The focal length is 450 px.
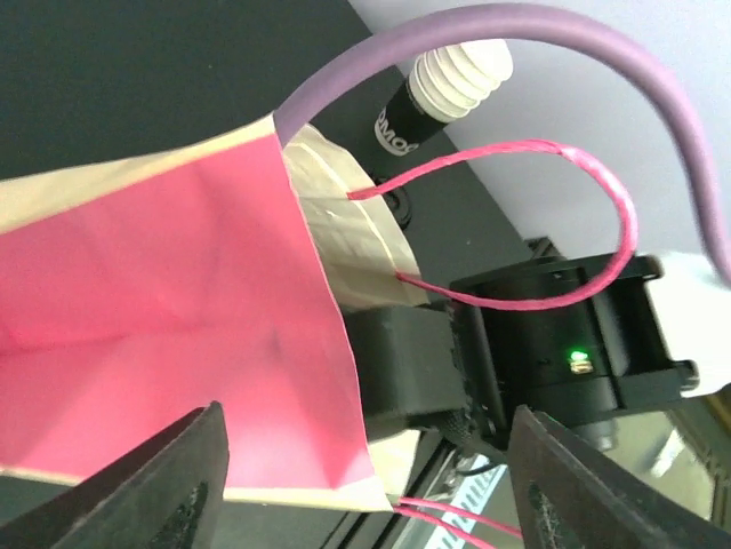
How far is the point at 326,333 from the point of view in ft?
0.48

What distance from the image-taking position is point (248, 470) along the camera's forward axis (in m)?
0.15

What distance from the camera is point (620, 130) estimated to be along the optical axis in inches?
23.86

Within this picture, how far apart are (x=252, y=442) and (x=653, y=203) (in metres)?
0.68

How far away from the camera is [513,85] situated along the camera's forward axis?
0.66 m

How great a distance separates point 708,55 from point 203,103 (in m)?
0.57

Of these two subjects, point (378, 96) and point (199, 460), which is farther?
point (378, 96)

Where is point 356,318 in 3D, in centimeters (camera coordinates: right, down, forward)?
(-0.3, 1.4, 15.2)

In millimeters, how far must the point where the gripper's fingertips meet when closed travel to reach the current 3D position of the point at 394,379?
46

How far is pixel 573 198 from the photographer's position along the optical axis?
2.301 ft

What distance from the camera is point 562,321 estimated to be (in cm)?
18.7

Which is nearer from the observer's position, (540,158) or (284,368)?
(284,368)

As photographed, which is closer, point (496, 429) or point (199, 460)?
point (199, 460)

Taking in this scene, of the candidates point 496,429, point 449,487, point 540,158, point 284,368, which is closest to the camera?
point 284,368

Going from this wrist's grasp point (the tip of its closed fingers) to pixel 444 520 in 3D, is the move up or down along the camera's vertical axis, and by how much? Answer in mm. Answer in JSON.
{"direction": "down", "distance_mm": 224}

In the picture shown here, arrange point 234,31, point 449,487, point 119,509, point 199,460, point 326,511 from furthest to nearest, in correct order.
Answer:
point 234,31
point 449,487
point 326,511
point 199,460
point 119,509

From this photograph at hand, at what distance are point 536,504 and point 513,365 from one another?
116 millimetres

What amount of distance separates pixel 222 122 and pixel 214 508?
466 millimetres

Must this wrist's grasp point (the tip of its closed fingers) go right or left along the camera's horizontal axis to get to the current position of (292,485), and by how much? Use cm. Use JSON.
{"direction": "left", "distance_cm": 2.4}

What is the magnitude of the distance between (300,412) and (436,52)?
0.46 meters

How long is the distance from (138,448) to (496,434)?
0.16 m

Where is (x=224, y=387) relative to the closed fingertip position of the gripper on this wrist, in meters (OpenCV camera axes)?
(-0.050, 0.005, 0.059)

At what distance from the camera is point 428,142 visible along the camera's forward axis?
2.177 ft

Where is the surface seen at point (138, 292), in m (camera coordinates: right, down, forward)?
(-0.082, 0.005, 0.161)

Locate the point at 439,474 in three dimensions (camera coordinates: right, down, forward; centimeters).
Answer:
(7.8, 21.3, 48.6)

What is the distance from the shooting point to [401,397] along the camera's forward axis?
13.9 centimetres

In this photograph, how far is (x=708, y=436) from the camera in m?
0.81
